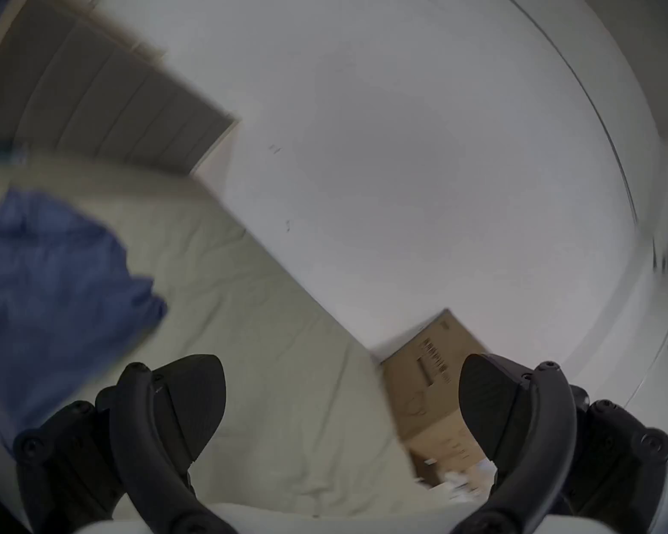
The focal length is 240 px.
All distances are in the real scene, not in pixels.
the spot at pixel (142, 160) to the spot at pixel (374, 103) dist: 42.6 in
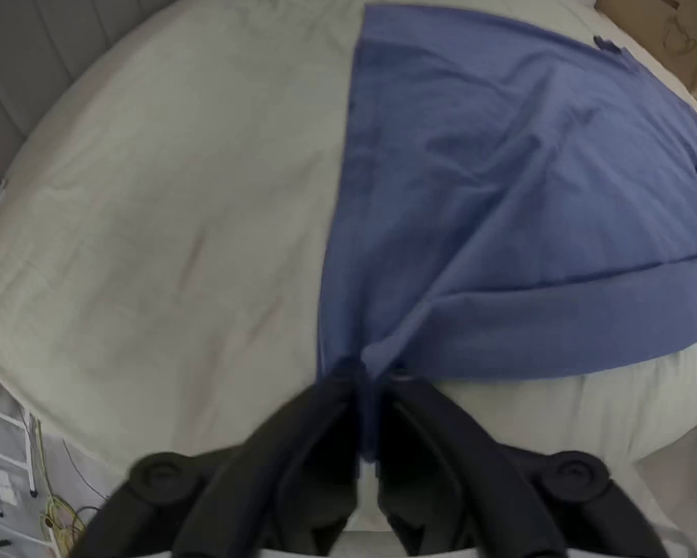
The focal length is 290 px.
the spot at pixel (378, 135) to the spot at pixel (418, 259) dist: 3.6 in
